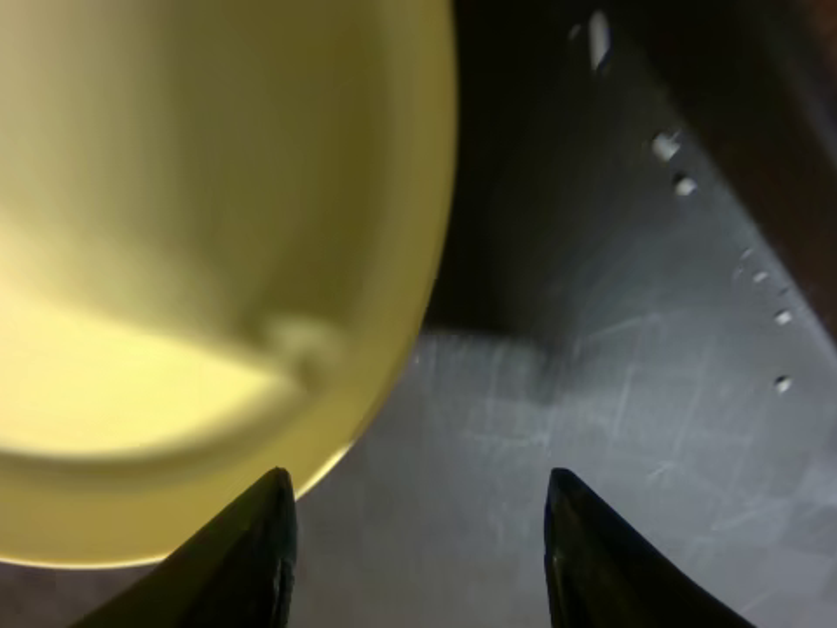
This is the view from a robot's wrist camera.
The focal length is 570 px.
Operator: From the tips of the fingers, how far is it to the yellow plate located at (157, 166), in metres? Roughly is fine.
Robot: Close to 0.08 m.
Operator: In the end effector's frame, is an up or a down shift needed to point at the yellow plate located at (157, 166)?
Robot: You'd move up.
